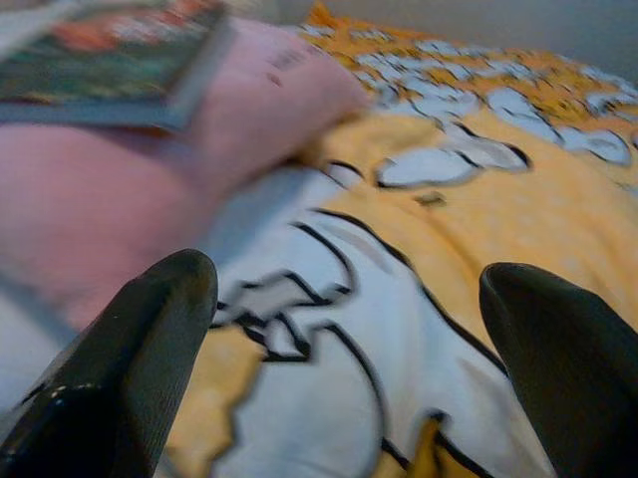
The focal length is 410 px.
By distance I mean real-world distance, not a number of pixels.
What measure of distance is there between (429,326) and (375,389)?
5.3cm

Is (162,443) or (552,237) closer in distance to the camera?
(162,443)

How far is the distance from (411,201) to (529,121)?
382 millimetres

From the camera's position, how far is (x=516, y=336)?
0.290 feet

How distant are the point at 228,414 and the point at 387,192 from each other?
0.728 ft

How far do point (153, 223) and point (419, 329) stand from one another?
17.5cm

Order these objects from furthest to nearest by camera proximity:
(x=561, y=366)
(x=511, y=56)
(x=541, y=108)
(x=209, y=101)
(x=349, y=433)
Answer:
(x=511, y=56) > (x=541, y=108) > (x=209, y=101) > (x=349, y=433) > (x=561, y=366)

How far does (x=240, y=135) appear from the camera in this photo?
307 mm

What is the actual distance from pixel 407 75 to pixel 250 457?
0.751 meters

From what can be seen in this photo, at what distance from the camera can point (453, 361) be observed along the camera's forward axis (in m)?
0.246

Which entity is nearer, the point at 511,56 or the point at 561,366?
the point at 561,366

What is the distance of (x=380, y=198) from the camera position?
0.356 meters

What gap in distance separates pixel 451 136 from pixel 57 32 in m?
0.377

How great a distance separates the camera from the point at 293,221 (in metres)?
0.323

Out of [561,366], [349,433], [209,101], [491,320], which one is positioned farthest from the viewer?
[209,101]

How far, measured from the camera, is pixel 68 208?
22.1cm

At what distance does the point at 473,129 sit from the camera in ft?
1.479

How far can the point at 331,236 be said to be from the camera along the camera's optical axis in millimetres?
308

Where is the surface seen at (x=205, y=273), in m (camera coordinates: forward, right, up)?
(0.098, -0.028, -0.009)

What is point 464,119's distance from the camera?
1.547 ft

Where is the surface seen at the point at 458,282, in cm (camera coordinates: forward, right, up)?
(27.8, 9.4, -3.2)

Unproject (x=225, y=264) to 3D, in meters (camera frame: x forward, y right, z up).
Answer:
(0.288, -0.067, -0.020)

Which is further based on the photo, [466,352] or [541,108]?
[541,108]
